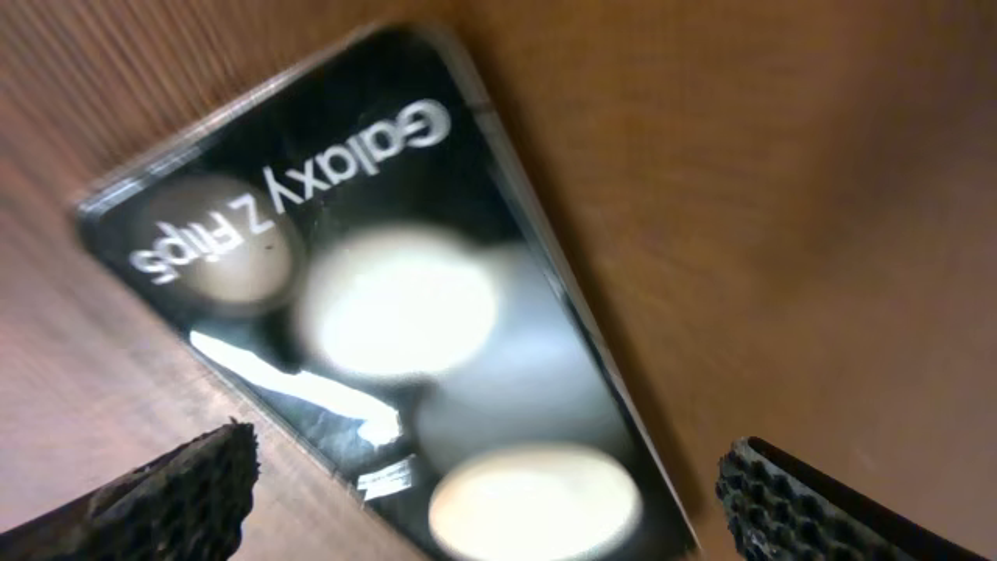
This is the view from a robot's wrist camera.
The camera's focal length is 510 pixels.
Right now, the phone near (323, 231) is 5cm from the gripper tips.
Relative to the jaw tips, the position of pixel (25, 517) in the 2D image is lower.
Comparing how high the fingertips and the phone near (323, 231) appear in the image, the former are lower.
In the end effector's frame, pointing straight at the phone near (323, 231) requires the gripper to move up.
